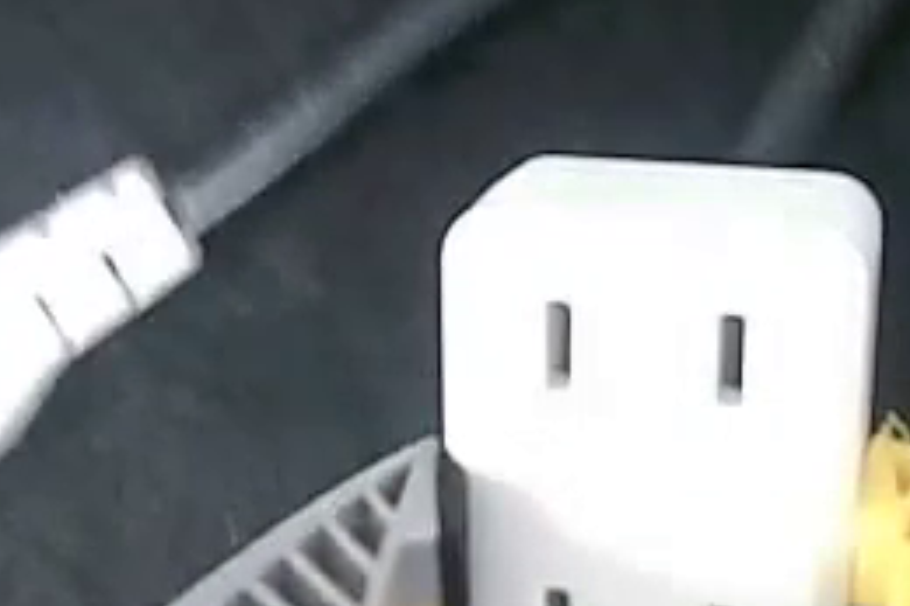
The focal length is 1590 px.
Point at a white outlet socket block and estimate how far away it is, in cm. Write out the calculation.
Location: (659, 320)
Opposite edges: (465, 511), (850, 529)
Size in the image = √((850 − 465)² + (529 − 511)²) = 385 px
Real size ≈ 2.9 cm
Distance = focal length × real size / size in the image = 1590 × 2.9 / 385 = 12.0 cm
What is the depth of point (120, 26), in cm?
15.8
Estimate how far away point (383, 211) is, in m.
0.155
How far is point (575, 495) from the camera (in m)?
0.118
